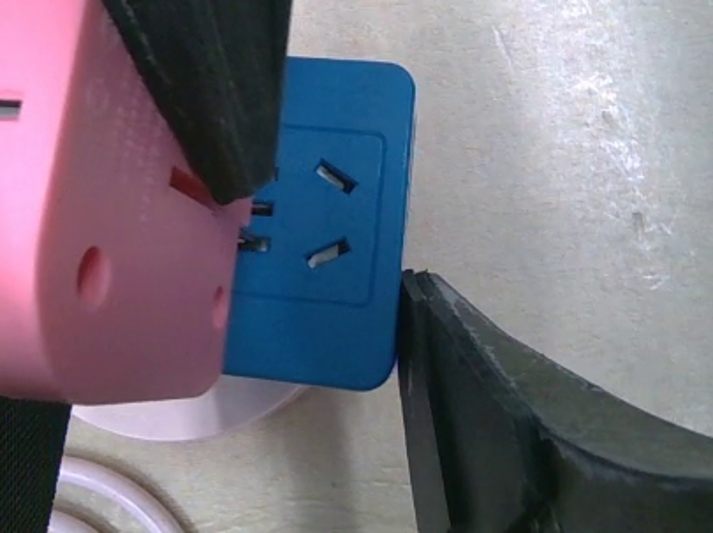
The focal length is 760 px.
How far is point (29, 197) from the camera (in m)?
0.07
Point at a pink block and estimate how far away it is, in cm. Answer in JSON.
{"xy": [58, 231], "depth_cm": 6.7}
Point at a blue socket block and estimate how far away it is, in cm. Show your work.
Pixel: (314, 317)
Edge pixels: (307, 382), (339, 60)
Size in the image = √((339 - 307)² + (382 - 60)²) = 324 px
True size ≈ 5.7 cm
Depth = focal length × true size / size in the image = 760 × 5.7 / 324 = 13.4 cm
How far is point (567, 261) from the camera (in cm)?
21.1
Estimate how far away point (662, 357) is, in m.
0.20
